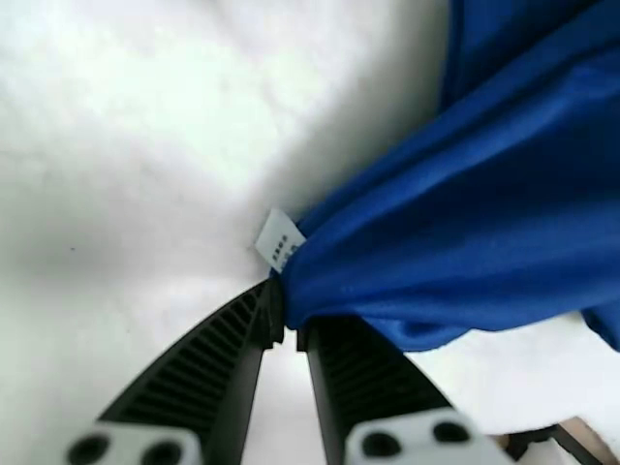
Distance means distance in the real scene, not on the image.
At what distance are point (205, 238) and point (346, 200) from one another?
0.131ft

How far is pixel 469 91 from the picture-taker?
0.101m

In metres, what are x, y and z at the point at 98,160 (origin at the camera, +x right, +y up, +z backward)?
(-0.049, 0.016, -0.108)

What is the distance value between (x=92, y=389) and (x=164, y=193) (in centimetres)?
8.0

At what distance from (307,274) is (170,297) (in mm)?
43

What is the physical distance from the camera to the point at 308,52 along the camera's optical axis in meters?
0.100

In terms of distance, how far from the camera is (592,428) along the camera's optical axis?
0.573 feet

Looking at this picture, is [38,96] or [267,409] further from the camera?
[267,409]

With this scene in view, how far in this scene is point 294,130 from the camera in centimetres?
10.9

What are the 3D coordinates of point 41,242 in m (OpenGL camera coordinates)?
(-0.069, -0.004, -0.119)

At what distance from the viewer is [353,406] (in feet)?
0.282

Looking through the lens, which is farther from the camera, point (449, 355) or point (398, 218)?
point (449, 355)

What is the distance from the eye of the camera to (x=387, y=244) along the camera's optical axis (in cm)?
11.3

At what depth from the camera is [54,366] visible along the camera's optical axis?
0.142 meters

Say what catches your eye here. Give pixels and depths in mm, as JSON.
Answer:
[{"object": "small white label", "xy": [279, 242], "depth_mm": 118}]

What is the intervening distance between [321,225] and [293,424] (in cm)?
8.9

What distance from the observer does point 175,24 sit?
0.313ft
